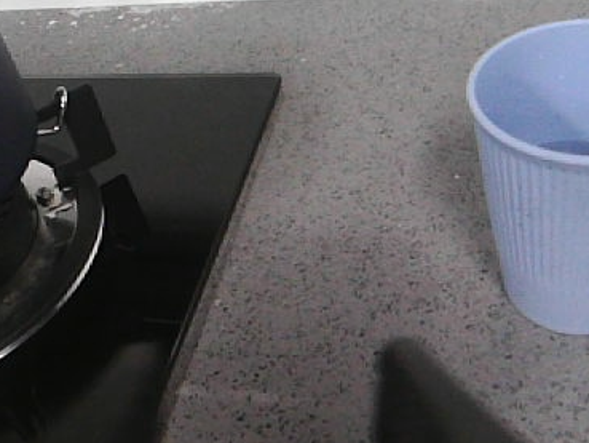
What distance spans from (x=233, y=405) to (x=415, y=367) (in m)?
0.240

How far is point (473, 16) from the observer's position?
1.669 feet

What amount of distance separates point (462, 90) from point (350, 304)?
0.548 ft

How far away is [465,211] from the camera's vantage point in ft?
1.283

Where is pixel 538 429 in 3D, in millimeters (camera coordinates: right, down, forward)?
(91, 78, 305)

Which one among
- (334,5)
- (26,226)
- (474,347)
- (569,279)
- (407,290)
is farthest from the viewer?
(334,5)

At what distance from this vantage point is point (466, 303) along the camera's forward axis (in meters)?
0.351

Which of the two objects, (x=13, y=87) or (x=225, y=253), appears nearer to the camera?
(x=13, y=87)

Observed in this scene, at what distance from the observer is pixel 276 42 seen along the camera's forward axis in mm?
525

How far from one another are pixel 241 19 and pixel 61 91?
190 millimetres

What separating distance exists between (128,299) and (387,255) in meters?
0.126

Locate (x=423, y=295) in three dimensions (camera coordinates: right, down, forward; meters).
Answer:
(0.058, 0.033, 0.358)

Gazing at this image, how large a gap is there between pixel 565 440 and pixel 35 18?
48.4cm

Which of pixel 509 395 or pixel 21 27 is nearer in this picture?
pixel 509 395

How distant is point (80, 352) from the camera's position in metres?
0.359

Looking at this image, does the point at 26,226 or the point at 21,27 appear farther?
the point at 21,27

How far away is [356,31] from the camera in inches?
20.50

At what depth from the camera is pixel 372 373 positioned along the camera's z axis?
333mm

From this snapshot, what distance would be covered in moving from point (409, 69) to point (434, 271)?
0.164 metres

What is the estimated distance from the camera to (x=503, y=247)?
1.042 ft

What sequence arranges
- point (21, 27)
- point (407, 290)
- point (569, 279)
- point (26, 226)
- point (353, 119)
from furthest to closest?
point (21, 27) > point (353, 119) > point (26, 226) > point (407, 290) > point (569, 279)

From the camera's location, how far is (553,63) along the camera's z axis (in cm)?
31.3

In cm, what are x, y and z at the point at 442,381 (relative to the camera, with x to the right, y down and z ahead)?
(1.9, 2.0, 10.1)
